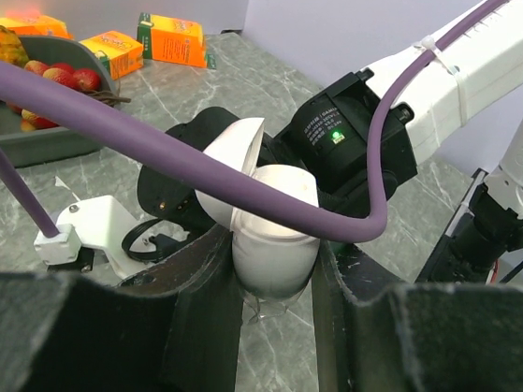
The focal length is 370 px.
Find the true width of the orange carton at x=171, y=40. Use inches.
3.6 in
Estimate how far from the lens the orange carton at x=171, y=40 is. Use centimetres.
73.3 cm
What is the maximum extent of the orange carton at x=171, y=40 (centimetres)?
13.2 cm
